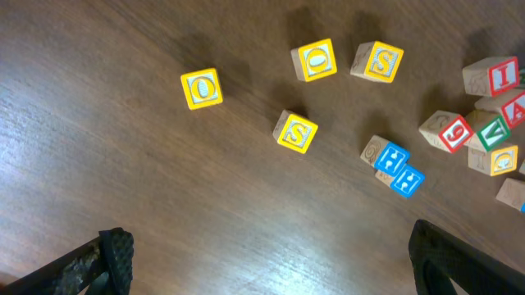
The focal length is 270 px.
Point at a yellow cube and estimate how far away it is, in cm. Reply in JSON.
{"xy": [201, 85], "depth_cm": 22.9}
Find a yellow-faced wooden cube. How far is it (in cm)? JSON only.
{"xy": [296, 129], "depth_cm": 25.1}
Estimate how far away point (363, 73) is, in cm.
24.3
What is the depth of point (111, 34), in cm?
23.7
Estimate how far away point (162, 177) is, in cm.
28.1
